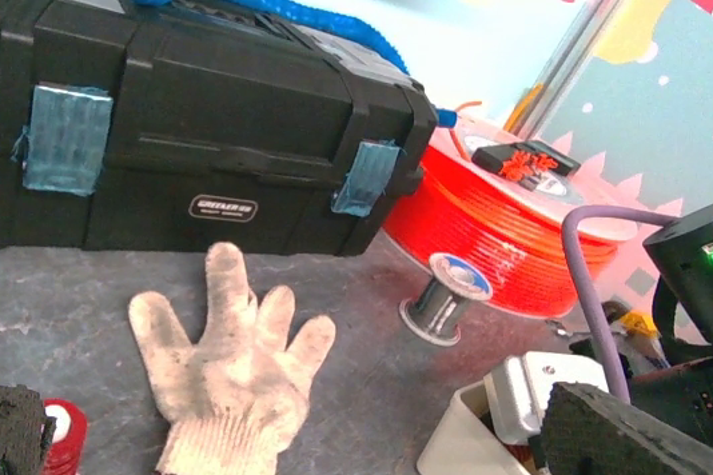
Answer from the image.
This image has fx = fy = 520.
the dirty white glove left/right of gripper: Left
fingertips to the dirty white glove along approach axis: 18 centimetres
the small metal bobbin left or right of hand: Right
